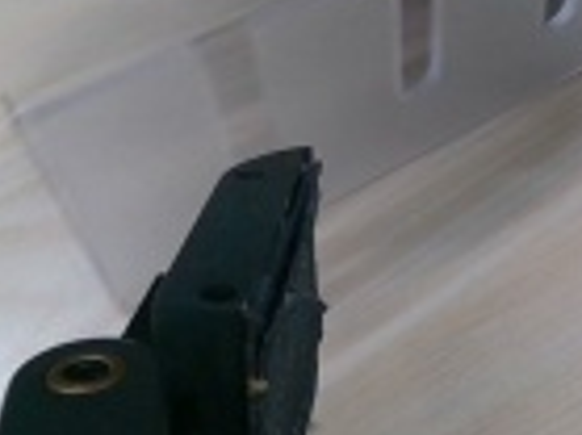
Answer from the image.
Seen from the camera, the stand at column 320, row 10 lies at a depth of 16 cm.
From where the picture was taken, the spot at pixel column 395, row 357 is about 20 cm away.
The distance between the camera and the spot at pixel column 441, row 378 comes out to 19 cm.
